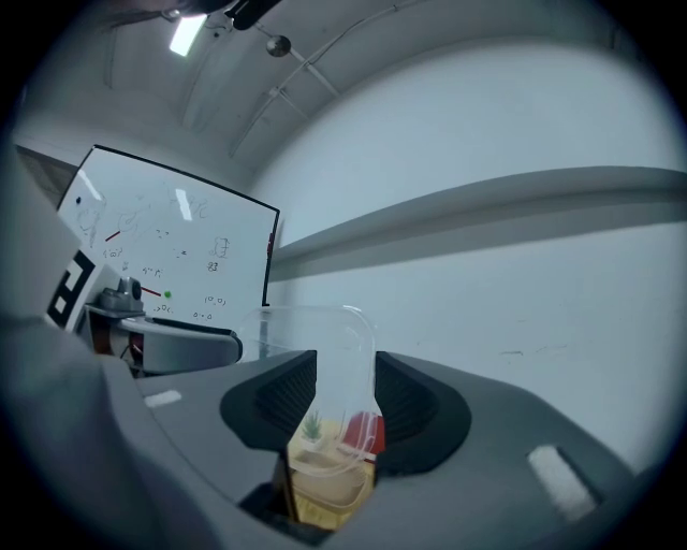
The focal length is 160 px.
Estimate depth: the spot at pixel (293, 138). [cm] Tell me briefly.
Roughly 139.2 centimetres from the viewpoint.
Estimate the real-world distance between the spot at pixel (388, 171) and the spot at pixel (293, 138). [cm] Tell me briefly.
Best guess: 152.1 centimetres.
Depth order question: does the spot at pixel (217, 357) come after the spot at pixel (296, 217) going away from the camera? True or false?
false
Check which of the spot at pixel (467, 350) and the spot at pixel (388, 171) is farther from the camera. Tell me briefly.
The more distant is the spot at pixel (388, 171).
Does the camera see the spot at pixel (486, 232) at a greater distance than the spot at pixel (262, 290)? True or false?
false
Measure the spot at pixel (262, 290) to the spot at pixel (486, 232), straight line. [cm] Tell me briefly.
About 98.7 centimetres, straight-line.
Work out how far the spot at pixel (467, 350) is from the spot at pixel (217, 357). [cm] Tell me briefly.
About 59.4 centimetres, straight-line.
